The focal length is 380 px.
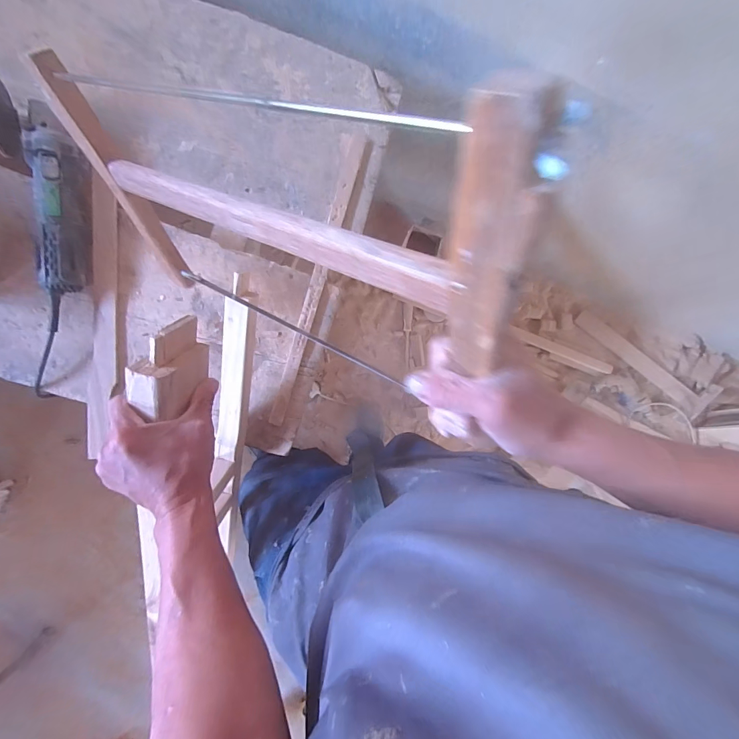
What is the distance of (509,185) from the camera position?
0.490 ft

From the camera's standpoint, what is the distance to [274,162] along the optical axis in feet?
2.040

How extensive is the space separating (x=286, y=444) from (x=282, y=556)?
0.576 ft

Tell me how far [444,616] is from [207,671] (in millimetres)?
186

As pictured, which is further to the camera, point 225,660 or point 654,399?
point 654,399

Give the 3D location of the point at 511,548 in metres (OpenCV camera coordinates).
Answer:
(0.087, 0.110, 0.233)

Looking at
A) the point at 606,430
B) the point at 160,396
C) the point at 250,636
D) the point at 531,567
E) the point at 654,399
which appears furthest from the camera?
the point at 654,399

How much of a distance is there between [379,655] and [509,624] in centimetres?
10.4

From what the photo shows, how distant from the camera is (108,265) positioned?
0.586 m

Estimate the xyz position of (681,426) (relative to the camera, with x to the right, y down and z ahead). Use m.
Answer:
(1.149, 0.208, 1.398)

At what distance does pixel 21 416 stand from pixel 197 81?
1.173 meters

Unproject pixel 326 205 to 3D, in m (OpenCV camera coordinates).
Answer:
(-0.071, -0.273, 0.631)

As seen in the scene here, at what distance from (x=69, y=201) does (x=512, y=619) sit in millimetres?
721

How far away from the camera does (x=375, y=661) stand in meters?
0.248

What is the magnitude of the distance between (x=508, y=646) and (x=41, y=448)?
153.7cm

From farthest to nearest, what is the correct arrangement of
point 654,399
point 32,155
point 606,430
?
point 654,399 → point 32,155 → point 606,430

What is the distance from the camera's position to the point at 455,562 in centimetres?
24.4

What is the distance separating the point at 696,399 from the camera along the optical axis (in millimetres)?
1398

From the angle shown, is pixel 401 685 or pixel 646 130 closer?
pixel 401 685

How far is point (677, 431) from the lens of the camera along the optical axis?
1395mm

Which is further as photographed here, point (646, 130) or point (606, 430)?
point (646, 130)

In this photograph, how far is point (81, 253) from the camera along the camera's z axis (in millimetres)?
564

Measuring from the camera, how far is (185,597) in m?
0.301
